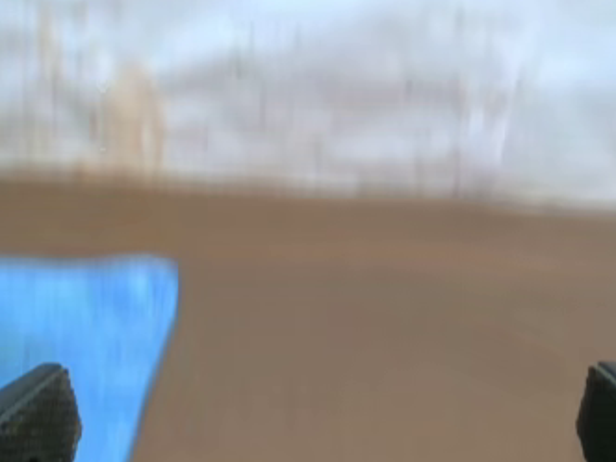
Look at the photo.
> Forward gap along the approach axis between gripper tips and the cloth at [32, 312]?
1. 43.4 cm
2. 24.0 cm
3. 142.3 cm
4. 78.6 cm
2.
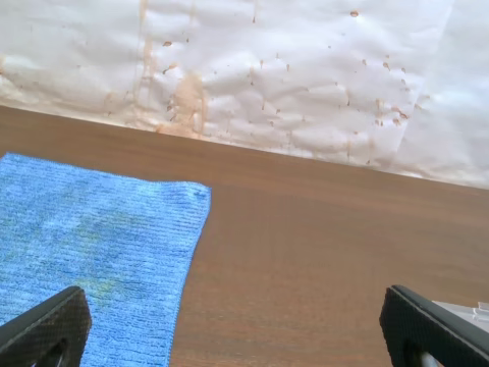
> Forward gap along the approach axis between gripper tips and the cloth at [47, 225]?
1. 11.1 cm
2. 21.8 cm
2.
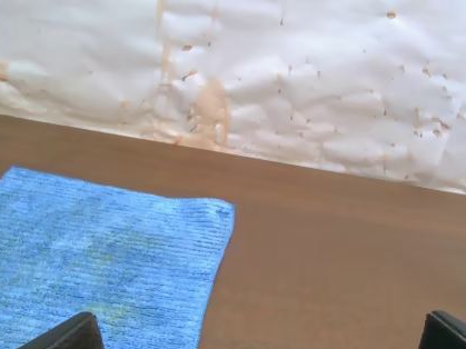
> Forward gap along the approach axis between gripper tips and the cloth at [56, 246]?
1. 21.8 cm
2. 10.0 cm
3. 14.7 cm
1.
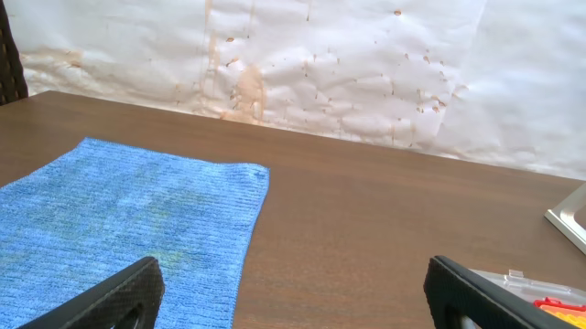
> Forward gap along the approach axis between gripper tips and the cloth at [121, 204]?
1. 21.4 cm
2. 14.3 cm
1.
